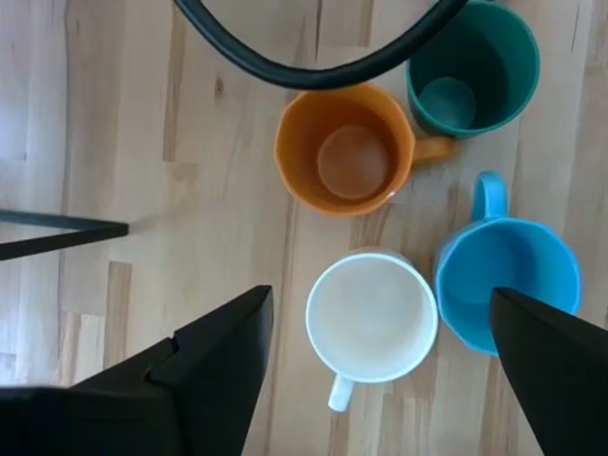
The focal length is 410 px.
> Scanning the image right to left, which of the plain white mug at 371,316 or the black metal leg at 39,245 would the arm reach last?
the black metal leg
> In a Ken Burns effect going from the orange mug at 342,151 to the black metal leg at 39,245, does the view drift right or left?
left
